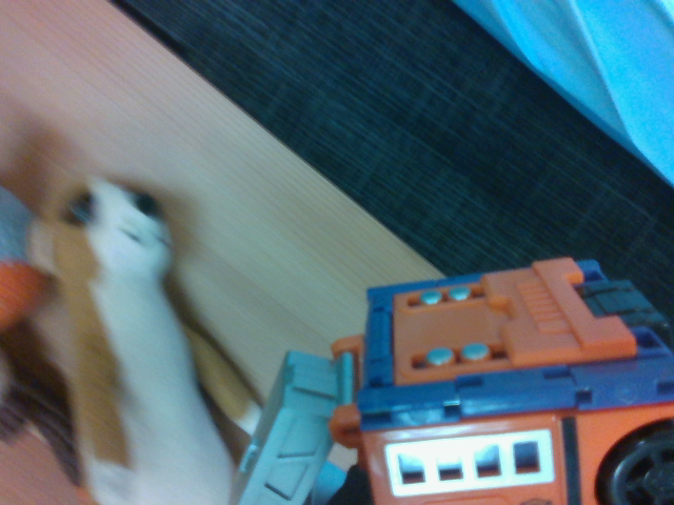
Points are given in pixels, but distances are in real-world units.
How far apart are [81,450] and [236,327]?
92 mm

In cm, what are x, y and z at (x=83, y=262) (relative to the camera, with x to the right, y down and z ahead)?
(-11.6, 0.4, 29.5)

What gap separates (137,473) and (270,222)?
0.132 m

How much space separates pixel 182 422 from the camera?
299mm

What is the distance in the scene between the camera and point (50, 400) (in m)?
0.331

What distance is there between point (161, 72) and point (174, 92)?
0.011 metres

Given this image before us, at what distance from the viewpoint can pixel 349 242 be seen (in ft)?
1.076

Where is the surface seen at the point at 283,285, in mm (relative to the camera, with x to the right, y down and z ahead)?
(-27, 16, 332)

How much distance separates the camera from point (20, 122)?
12.66 inches

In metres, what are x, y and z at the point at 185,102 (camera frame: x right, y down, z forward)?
(-0.075, -0.076, 0.320)

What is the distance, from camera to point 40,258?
1.000 feet

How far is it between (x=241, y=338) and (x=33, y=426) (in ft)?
0.406

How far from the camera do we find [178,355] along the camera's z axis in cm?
30.7

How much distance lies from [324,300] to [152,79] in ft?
0.462

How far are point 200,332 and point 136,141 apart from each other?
0.337ft

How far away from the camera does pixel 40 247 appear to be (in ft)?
0.996

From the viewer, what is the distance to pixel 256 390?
1.106 feet

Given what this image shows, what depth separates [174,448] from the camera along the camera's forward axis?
0.963 ft
